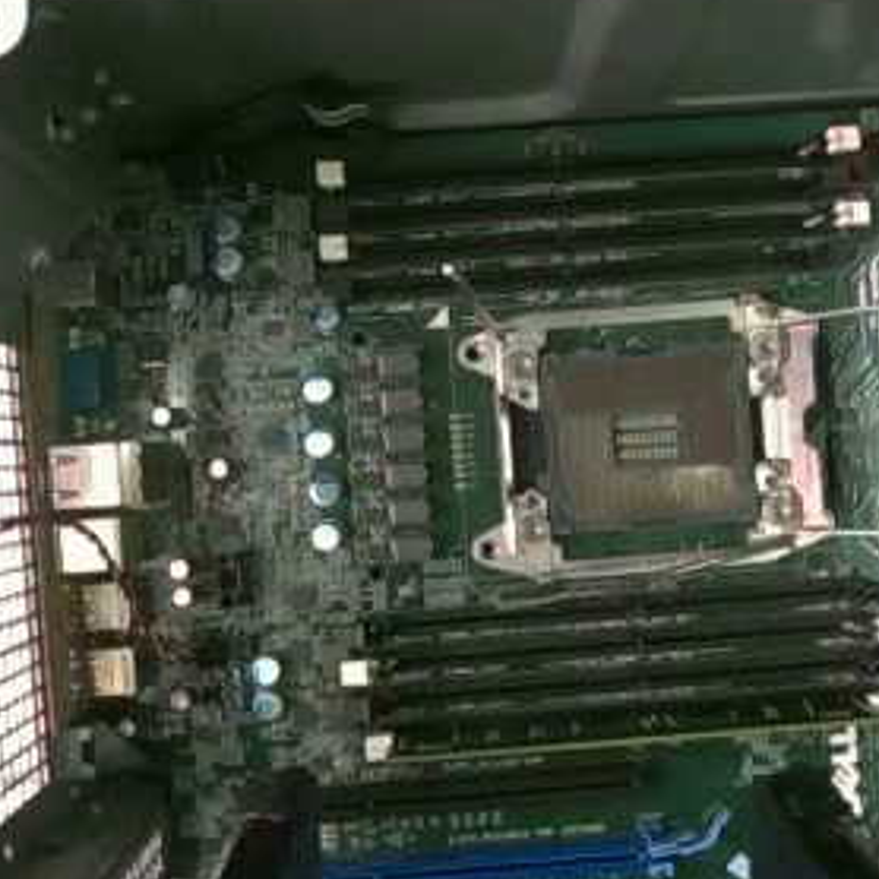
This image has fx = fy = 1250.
**Question:** How wide is the processor chip at pixel <646, 431> from the gripper's point of view in cm?
**Answer:** 5.9 centimetres.

**Question:** What's the range from the camera to the processor chip at pixel <646, 431> in cm?
**Answer:** 35.4 centimetres.

